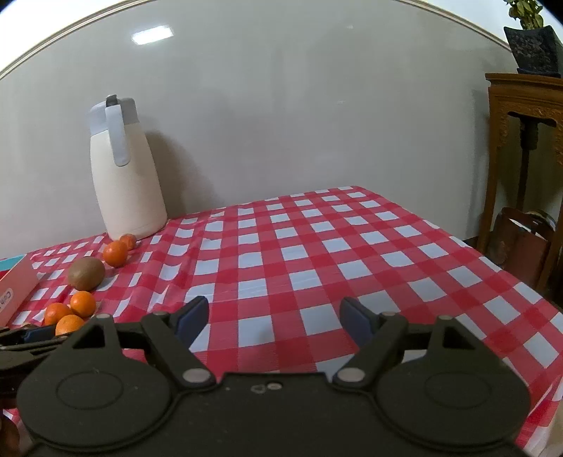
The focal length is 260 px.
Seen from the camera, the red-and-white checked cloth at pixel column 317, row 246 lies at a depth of 0.340 m.
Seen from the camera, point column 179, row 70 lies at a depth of 0.449 m.
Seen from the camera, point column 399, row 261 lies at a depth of 0.274 m.
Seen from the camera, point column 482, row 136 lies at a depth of 0.631 m.
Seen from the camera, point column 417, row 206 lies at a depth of 0.682 m.
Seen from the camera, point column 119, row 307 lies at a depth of 0.260 m.
